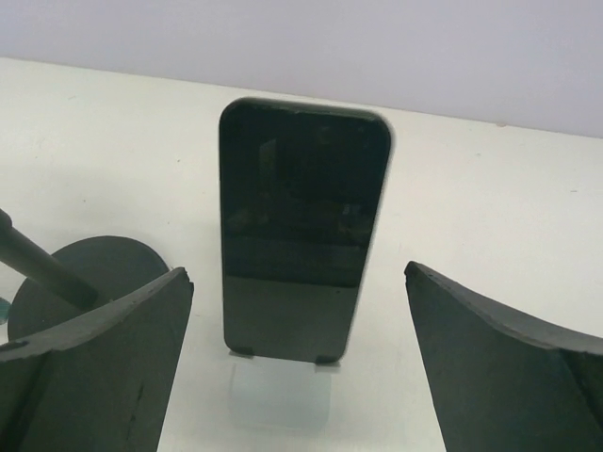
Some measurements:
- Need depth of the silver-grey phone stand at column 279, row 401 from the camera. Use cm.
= 24.4
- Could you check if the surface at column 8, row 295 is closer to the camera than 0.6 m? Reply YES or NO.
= YES.
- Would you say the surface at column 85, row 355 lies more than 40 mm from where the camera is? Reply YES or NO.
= YES.
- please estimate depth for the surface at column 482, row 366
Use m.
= 0.088
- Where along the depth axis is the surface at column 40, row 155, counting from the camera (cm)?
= 34.2
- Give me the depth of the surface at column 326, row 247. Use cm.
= 17.5
